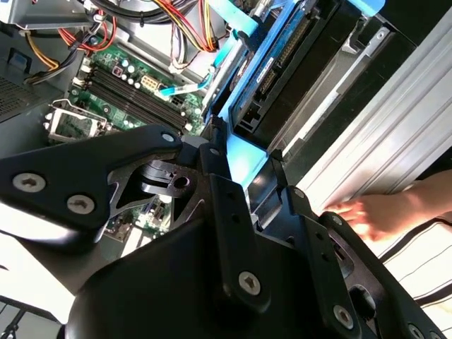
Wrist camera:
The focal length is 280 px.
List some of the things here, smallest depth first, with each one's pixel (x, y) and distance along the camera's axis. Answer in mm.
multicolored wire bundle: [173, 11]; 266 mm
blue flat cable: [188, 88]; 307 mm
green motherboard: [114, 58]; 342 mm
green motherboard: [119, 227]; 444 mm

